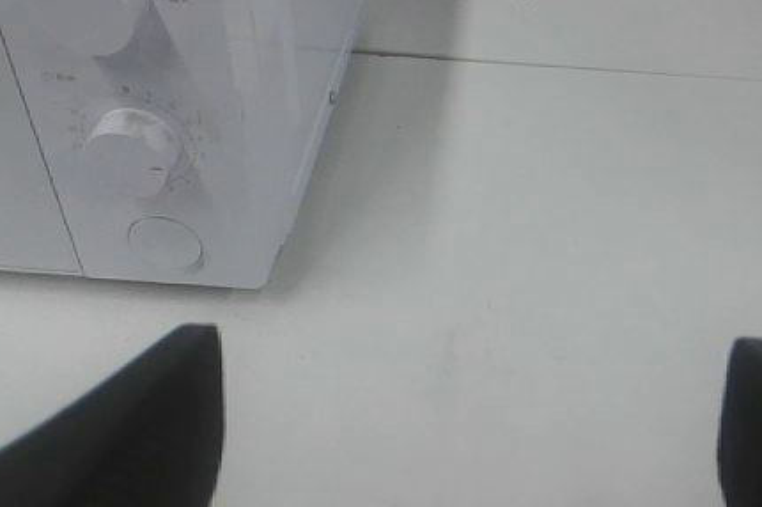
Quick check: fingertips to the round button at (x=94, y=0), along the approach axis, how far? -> About 22.9 cm.
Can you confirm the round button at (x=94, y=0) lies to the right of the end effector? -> Nope.
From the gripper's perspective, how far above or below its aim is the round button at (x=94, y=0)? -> Up: 1.8 cm.
